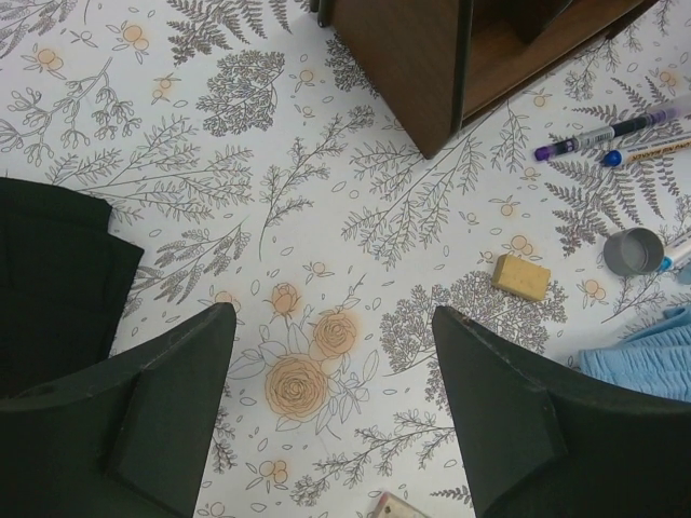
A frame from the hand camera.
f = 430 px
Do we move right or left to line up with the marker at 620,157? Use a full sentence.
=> In this image, the marker at 620,157 sits on the gripper's right.
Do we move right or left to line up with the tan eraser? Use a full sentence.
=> In this image, the tan eraser sits on the gripper's right.
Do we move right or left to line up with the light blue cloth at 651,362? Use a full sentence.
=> In this image, the light blue cloth at 651,362 sits on the gripper's right.
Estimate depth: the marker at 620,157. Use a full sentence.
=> Seen from the camera, the marker at 620,157 lies at a depth of 30 cm.
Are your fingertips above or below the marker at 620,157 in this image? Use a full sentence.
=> The fingertips appear below the marker at 620,157 in the image.
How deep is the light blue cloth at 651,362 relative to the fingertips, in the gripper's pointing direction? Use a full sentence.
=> The forward offset of the light blue cloth at 651,362 from the gripper's fingertips along the gripper's pointing direction is 3 cm.
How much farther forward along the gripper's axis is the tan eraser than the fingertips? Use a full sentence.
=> For the fingertips to be even with the tan eraser, the arm must advance 9 cm.
